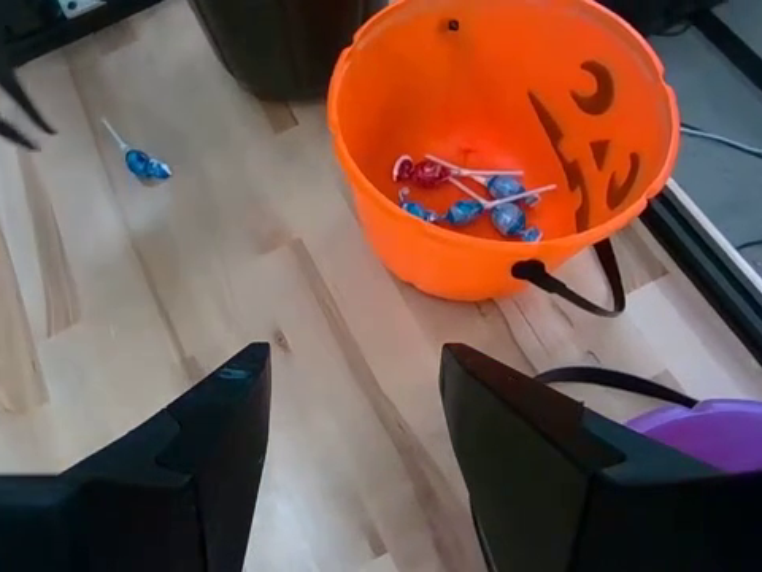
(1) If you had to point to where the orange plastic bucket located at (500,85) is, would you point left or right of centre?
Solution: Right
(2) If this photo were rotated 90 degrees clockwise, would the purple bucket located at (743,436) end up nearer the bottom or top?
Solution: Bottom
